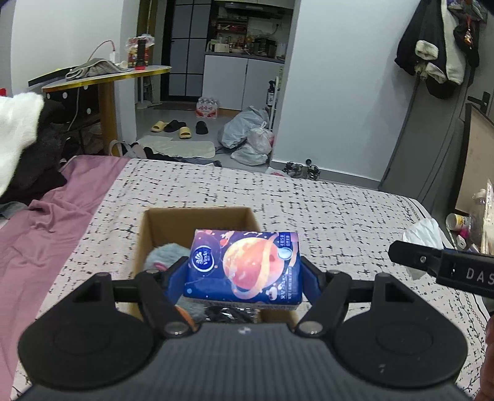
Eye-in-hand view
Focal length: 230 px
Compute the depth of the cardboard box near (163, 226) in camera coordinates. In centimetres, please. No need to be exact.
roughly 32 centimetres
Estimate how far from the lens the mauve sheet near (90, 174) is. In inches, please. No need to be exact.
roughly 20 inches
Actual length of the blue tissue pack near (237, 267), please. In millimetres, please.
roughly 67 millimetres
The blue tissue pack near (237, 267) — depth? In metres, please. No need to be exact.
roughly 0.13 metres
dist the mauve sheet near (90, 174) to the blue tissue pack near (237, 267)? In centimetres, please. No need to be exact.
roughly 58 centimetres
